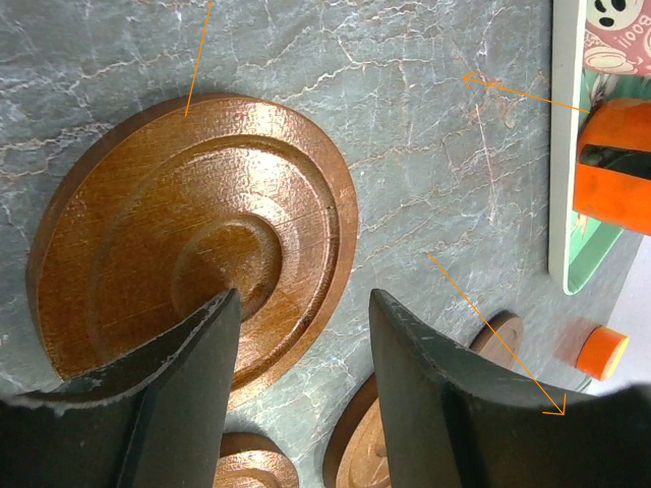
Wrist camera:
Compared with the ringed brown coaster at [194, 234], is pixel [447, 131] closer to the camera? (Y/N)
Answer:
N
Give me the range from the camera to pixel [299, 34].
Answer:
~13.7 cm
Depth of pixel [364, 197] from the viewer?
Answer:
~18.5 cm
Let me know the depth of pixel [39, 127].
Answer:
~9.9 cm
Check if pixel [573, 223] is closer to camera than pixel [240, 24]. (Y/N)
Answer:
N
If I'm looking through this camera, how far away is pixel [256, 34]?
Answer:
~12.7 cm
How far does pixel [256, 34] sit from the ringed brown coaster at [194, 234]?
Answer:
~6.1 cm
